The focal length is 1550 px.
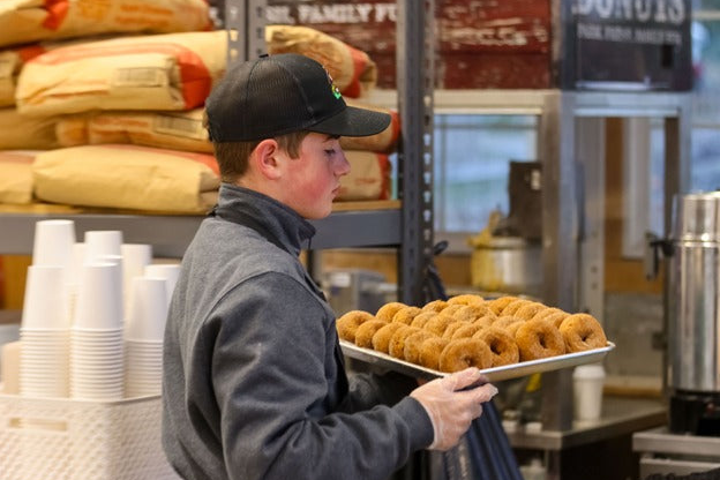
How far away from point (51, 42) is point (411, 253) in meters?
1.11

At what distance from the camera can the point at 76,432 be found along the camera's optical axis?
3108mm

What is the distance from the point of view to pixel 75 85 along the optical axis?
12.2ft

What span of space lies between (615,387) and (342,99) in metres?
3.31

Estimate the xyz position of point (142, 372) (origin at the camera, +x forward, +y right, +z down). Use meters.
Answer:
(3.19, -0.45, 0.27)

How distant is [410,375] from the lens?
2787 millimetres

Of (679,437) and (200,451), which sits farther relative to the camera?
(679,437)

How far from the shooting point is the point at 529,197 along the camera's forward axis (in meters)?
4.92

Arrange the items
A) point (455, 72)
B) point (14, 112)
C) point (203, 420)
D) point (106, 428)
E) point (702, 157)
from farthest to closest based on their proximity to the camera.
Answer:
point (702, 157)
point (455, 72)
point (14, 112)
point (106, 428)
point (203, 420)

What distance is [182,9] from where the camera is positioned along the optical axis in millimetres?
4088

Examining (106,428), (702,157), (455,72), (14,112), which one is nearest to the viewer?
(106,428)

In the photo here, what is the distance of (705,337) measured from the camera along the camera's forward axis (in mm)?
4489

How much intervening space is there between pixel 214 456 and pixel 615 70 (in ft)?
9.49

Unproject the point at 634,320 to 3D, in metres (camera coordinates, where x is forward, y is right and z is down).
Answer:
(5.76, 1.02, 0.30)

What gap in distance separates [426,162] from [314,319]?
195 centimetres

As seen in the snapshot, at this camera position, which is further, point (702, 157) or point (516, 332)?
point (702, 157)

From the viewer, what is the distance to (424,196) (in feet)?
14.0

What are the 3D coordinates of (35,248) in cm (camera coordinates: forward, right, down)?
(349, -73, 2)

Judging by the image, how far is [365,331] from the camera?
115 inches

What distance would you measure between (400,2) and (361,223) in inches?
24.9

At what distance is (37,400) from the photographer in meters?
3.13

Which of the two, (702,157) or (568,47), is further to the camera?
(702,157)

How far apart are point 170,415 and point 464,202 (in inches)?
153
